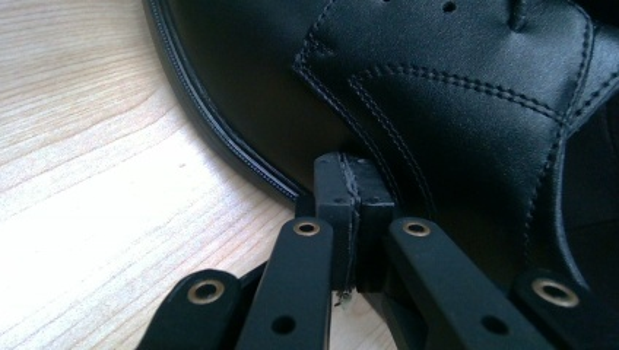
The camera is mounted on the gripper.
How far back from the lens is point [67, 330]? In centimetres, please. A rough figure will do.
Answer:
10 centimetres
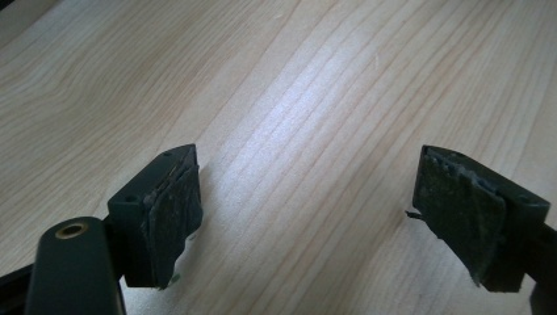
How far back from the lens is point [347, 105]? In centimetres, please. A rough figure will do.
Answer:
12 centimetres
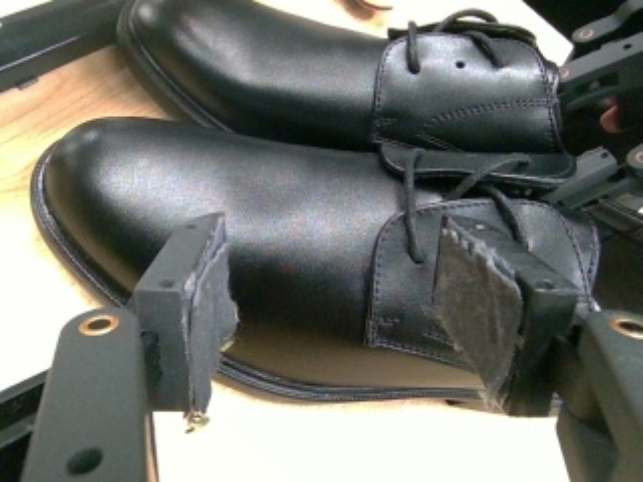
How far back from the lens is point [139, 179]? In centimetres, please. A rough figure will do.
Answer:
15 centimetres
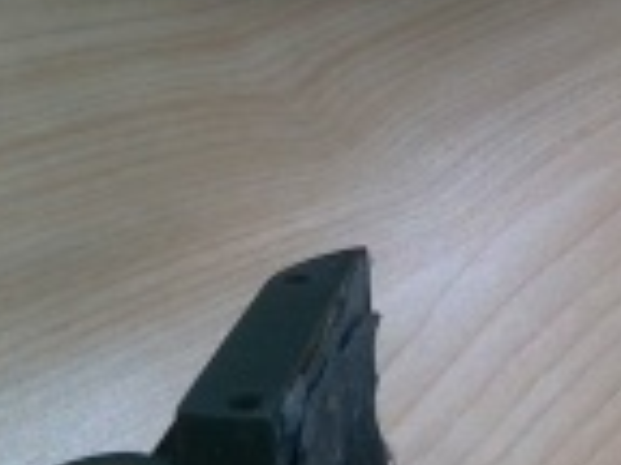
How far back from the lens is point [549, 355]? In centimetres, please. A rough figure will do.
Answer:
19 centimetres
